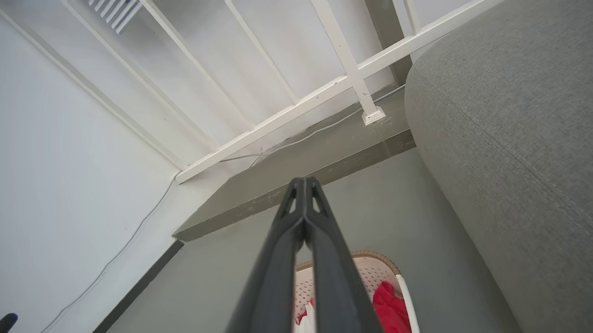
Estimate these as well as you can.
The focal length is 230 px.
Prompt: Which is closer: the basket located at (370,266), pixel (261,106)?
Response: The basket located at (370,266).

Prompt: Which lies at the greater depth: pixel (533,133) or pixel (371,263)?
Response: Pixel (371,263).

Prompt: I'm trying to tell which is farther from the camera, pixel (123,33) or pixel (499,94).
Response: Pixel (123,33).

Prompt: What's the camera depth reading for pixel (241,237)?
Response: 0.871m.

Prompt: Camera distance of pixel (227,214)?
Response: 0.937m.

